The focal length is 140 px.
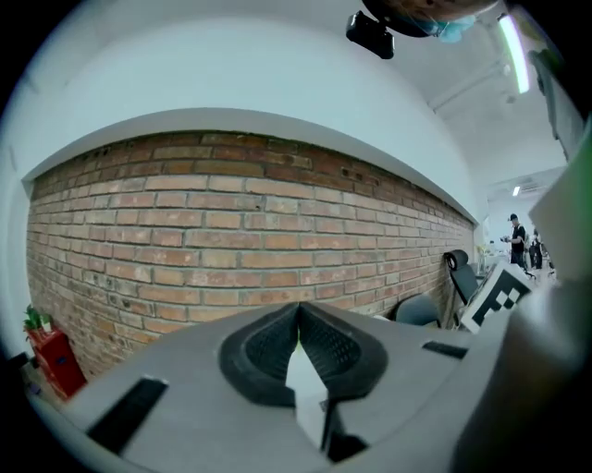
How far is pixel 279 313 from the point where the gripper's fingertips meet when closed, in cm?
2.9

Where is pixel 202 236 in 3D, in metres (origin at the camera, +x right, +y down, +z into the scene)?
(-0.277, 0.003, 0.361)

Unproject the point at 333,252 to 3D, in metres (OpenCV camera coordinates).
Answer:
(0.127, 0.059, 0.483)

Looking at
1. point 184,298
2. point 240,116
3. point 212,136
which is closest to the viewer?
point 240,116

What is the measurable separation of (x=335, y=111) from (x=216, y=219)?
520 mm

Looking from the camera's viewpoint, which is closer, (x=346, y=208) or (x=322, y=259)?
(x=322, y=259)

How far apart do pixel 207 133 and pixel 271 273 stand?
0.53 m

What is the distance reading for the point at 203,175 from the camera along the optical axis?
36.9 cm

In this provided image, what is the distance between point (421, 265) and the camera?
671 millimetres

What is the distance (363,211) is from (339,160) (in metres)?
0.23

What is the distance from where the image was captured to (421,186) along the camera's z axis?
643mm

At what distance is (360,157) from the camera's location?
1.614 ft

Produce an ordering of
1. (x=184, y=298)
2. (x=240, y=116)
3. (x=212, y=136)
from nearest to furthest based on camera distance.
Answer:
(x=240, y=116)
(x=184, y=298)
(x=212, y=136)

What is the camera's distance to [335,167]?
51.3cm

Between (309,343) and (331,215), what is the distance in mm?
445

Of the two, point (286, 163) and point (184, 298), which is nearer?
point (184, 298)

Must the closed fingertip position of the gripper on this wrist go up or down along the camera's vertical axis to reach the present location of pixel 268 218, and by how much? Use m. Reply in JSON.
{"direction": "up", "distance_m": 0.108}

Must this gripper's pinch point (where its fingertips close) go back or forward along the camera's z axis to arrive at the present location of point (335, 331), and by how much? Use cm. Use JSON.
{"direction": "back", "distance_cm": 4.1}

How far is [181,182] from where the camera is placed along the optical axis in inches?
13.65

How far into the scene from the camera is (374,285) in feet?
1.75

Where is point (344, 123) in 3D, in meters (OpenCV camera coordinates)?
(0.155, -0.373, 0.374)

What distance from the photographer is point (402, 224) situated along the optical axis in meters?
0.62

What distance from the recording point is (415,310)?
539mm

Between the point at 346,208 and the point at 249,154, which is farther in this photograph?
the point at 346,208

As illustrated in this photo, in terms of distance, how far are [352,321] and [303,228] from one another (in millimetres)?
389

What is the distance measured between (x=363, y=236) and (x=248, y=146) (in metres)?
0.55

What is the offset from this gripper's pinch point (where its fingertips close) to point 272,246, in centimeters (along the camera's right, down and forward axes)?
(-8.4, -2.2, 31.1)
